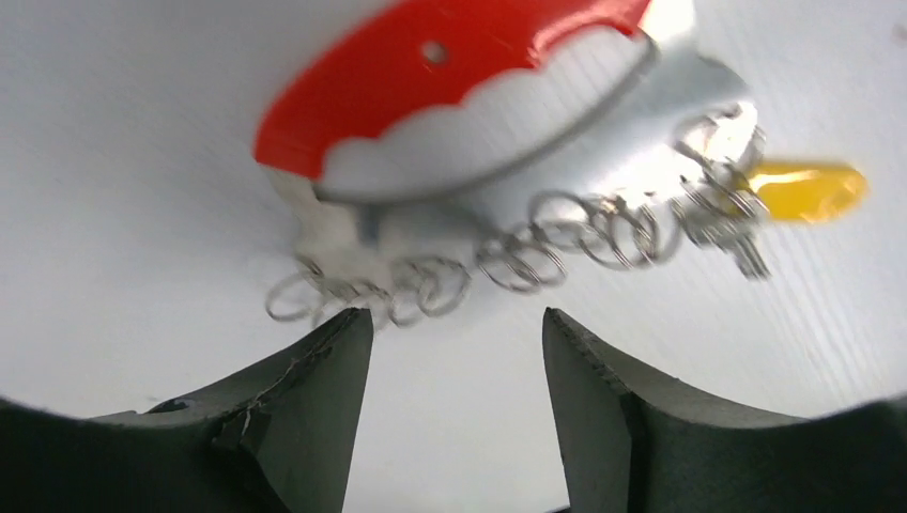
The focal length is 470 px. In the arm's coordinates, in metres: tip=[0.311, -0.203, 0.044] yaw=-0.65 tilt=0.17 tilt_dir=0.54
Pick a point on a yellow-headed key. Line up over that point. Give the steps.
Yellow-headed key: pixel (811, 191)
Where the gripper would land: (450, 261)
Gap right in the picture ~ 0.123 m
Gap up in the picture ~ 0.027 m
Picture right, in the arm's axes = (cos(yaw), sin(yaw)) = (cos(-0.65), sin(-0.65)) = (0.796, -0.605)
Picture up, in the arm's axes = (-sin(yaw), cos(yaw)) = (0.605, 0.796)
Move = gap right * picture right + gap up * picture up = 0.123 * (0.796, -0.605) + 0.027 * (0.605, 0.796) = (0.114, -0.053) m
Target = tip + move = (0.311, -0.203) + (0.114, -0.053) = (0.425, -0.256) m
Length of the move = sqrt(0.114**2 + (-0.053)**2) = 0.126 m
Lined up before the move (within 0.02 m)? 0.126 >= 0.02, so no
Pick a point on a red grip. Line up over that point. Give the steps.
Red grip: pixel (375, 79)
Where the gripper would land: (450, 261)
Gap right in the picture ~ -0.019 m
Gap up in the picture ~ 0.068 m
Picture right, in the arm's axes = (cos(yaw), sin(yaw)) = (cos(-0.65), sin(-0.65)) = (0.796, -0.605)
Picture up, in the arm's axes = (-sin(yaw), cos(yaw)) = (0.605, 0.796)
Move = gap right * picture right + gap up * picture up = -0.019 * (0.796, -0.605) + 0.068 * (0.605, 0.796) = (0.026, 0.066) m
Target = tip + move = (0.311, -0.203) + (0.026, 0.066) = (0.337, -0.137) m
Length of the move = sqrt(0.026**2 + 0.066**2) = 0.071 m
Lined up before the move (within 0.02 m)? 0.071 >= 0.02, so no
